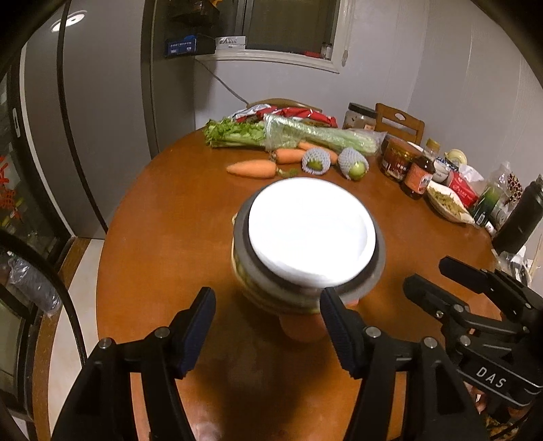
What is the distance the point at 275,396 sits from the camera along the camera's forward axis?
0.144 metres

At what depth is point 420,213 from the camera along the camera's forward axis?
37.0 centimetres

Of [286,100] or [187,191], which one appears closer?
[187,191]

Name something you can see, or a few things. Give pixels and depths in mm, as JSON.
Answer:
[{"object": "round table", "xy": [163, 217], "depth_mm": 274}]

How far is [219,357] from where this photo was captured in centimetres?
16.4

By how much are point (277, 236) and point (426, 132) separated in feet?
4.963

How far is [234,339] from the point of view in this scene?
17.8cm

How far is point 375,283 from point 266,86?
1363 mm

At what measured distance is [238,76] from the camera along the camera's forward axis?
3.316 ft

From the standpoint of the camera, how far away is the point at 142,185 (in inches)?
12.75

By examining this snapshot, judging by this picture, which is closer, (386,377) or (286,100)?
(386,377)

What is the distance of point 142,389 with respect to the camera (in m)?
0.125

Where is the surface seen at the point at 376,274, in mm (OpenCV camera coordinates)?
(94, 33, 165)

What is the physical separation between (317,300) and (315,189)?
10.4 cm

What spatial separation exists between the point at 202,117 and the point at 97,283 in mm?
1357

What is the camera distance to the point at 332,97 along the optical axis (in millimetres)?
1127

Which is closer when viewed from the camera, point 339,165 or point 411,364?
point 411,364

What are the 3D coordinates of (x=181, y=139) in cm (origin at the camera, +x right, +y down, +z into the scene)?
(-23.3, -25.8, 47.2)
